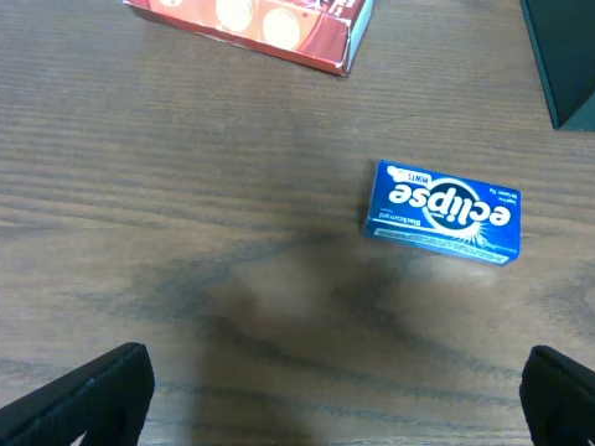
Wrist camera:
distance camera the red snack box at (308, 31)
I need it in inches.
Approximately 8.9 inches
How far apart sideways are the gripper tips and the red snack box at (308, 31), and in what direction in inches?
Left 0.6 inches
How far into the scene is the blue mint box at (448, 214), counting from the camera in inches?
Approximately 7.8 inches
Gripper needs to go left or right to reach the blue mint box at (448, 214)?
Right
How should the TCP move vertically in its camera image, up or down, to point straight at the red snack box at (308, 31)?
Up
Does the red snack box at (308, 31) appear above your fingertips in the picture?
Yes
